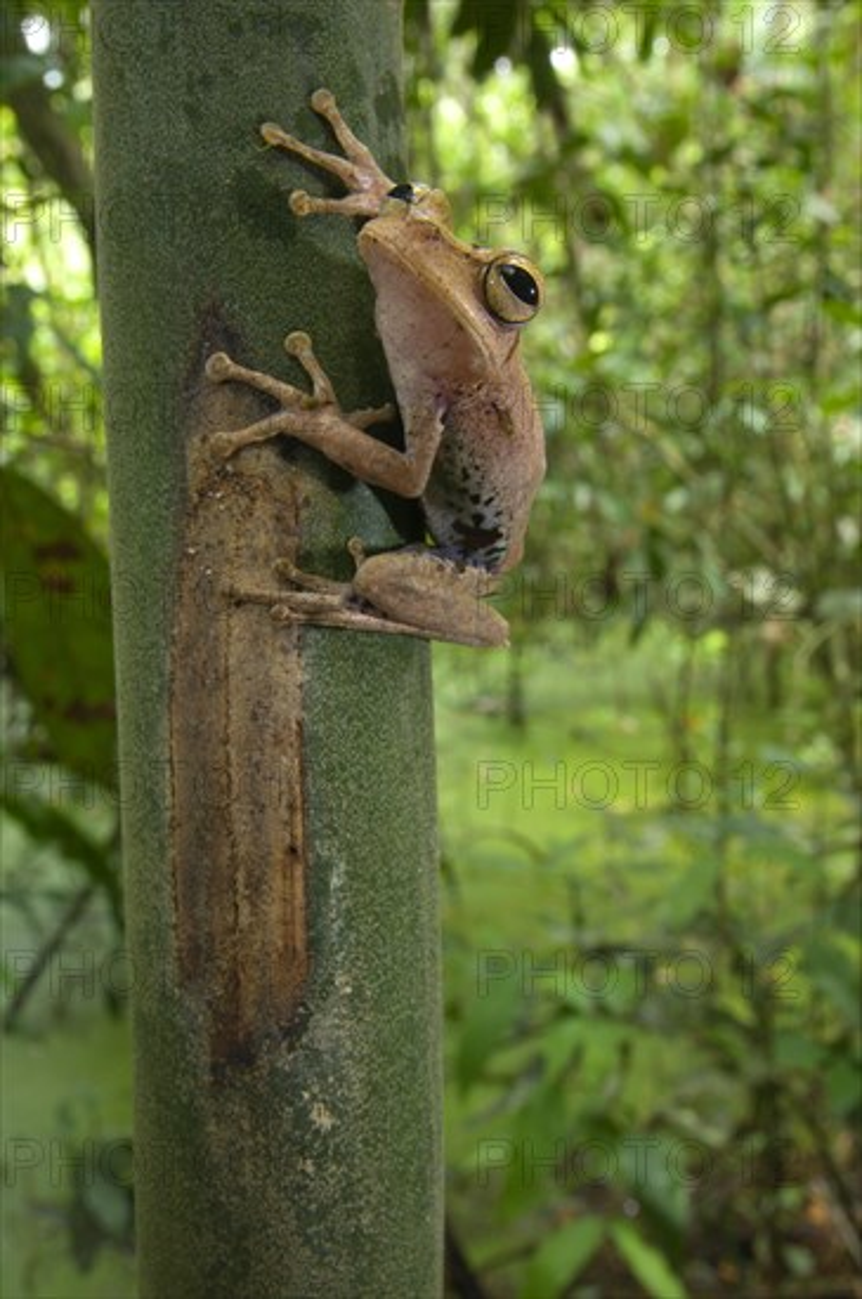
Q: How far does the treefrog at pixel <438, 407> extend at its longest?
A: about 7.8 cm
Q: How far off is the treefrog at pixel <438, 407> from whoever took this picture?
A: about 29.2 cm
